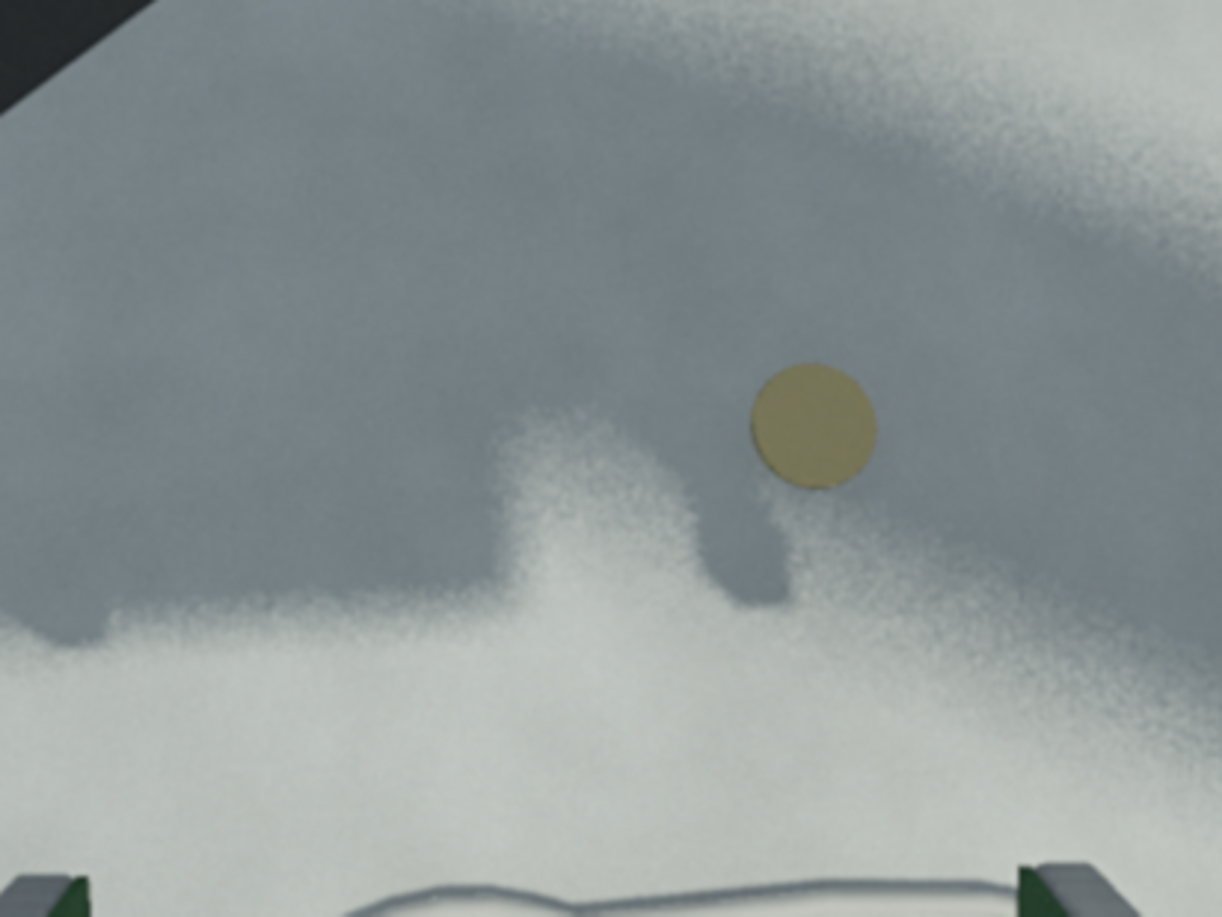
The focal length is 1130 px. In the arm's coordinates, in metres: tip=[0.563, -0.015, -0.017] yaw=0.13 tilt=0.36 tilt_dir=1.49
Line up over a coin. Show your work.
Coin: pixel (814, 425)
Spot straight below the gripper: (523, 817)
Gap right in the image: about 0.052 m
Gap up in the image: about 0.064 m
Image right, in the arm's axes = (cos(yaw), sin(yaw)) = (cos(0.13), sin(0.13)) = (0.992, 0.130)
Image up, in the arm's axes = (-sin(yaw), cos(yaw)) = (-0.130, 0.992)
Move = gap right * image right + gap up * image up = 0.052 * (0.992, 0.130) + 0.064 * (-0.130, 0.992) = (0.043, 0.070) m
Target = tip + move = (0.563, -0.015) + (0.043, 0.070) = (0.606, 0.055) m
Distance to move = sqrt(0.043^2 + 0.070^2) = 0.082 m
Lined up before moving (within 0.02 m)? 0.082 >= 0.02, so no
